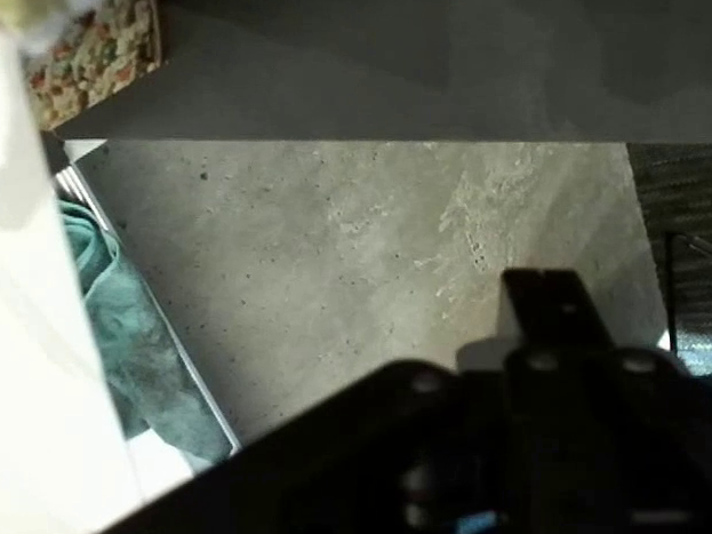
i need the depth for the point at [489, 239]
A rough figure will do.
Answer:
Its depth is about 110 cm.
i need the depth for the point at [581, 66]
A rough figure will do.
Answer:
Its depth is about 24 cm.
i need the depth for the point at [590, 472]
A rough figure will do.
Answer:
Its depth is about 9 cm.
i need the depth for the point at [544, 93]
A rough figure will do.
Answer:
Its depth is about 26 cm.
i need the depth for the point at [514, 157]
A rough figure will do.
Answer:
Its depth is about 114 cm.
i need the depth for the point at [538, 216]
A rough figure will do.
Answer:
Its depth is about 118 cm.
